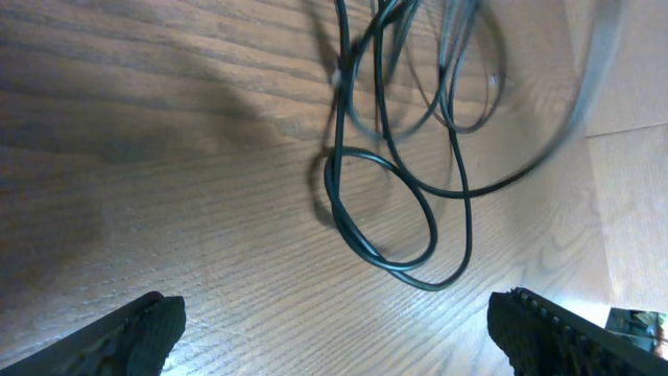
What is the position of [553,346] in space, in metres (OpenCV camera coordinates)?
(0.048, 0.035, 0.075)

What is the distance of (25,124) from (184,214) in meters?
0.06

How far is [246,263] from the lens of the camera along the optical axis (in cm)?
15.6

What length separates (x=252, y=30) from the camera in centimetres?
17.2

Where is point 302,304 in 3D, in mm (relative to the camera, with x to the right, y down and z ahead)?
(-18, 60, 175)

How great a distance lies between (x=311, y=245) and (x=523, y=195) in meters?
0.35

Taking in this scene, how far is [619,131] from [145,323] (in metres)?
0.95

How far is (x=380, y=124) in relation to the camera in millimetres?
238

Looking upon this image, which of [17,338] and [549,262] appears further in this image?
[549,262]

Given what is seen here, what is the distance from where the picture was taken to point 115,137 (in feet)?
0.41

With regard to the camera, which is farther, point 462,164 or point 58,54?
point 462,164

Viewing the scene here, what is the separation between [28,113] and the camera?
0.357 ft

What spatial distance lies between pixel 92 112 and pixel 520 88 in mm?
505

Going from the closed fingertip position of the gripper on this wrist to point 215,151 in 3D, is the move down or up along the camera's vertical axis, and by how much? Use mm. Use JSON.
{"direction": "up", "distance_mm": 50}

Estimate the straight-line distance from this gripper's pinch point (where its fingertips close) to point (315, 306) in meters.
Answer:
0.09

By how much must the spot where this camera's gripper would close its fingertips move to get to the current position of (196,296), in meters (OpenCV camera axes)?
(-0.057, 0.011, 0.044)

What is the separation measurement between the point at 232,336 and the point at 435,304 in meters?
0.17

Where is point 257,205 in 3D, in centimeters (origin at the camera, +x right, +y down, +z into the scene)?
(-3.8, 0.8, 16.3)

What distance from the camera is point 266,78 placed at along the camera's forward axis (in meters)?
0.17

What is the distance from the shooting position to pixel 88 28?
12.3cm

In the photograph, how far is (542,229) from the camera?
1.538 feet

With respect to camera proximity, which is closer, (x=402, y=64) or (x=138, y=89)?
(x=138, y=89)

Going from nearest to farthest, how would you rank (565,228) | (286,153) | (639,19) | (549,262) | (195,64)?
(195,64) < (286,153) < (549,262) < (565,228) < (639,19)

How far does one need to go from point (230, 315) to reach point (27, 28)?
127mm

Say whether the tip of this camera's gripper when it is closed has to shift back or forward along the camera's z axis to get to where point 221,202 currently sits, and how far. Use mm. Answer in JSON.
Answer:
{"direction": "forward", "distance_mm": 56}

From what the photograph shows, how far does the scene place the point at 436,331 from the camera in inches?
10.17

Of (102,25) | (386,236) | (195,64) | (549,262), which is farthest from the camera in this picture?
(549,262)
